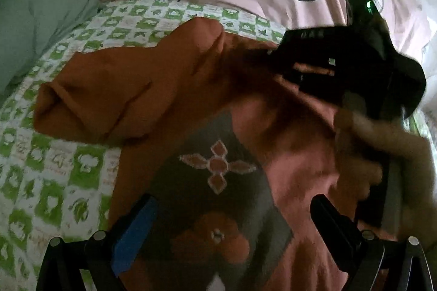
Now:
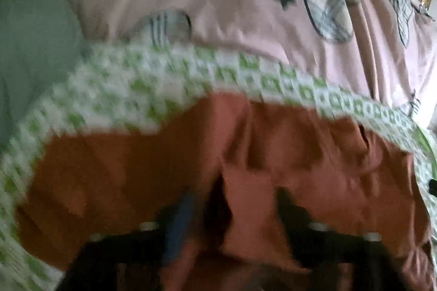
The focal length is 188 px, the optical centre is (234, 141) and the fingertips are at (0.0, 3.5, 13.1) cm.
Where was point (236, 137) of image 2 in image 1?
[214, 47]
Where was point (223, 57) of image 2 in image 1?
[209, 9]
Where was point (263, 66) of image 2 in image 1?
[242, 16]
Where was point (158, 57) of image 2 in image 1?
[159, 8]
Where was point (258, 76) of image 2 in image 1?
[237, 23]
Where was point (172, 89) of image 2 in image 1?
[169, 25]
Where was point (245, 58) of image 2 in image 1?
[227, 10]
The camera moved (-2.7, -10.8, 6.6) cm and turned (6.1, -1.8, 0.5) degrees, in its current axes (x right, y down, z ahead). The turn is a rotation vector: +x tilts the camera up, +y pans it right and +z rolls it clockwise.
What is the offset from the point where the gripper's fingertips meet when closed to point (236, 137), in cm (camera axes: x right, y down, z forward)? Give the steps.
Match in image 1: (214, 47)
Lens distortion: too large to triangulate
Estimated depth: about 20.1 cm
Right of the camera = (x - centre x) * depth / focal length = (236 - 234) * 20.1 / 188 = 0.2 cm
Down from the camera = (y - centre y) * depth / focal length = (137 - 141) * 20.1 / 188 = -0.4 cm
Offset = (right, down, depth) - fingertips = (0.2, -0.4, 20.1) - (0.0, 3.5, 13.1) = (0.2, -3.9, 7.0) cm
Between the fingers? no
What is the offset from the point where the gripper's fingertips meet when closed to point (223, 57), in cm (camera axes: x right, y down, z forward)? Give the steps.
Match in image 1: (209, 9)
Lens distortion: too large to triangulate
Estimated depth: about 31.0 cm
Right of the camera: about -1.9 cm
Down from the camera: about -14.9 cm
Offset = (right, down, depth) - fingertips = (-1.9, -14.9, 31.0) - (0.0, 3.5, 13.1) = (-1.9, -18.4, 17.9) cm
Between the fingers? no
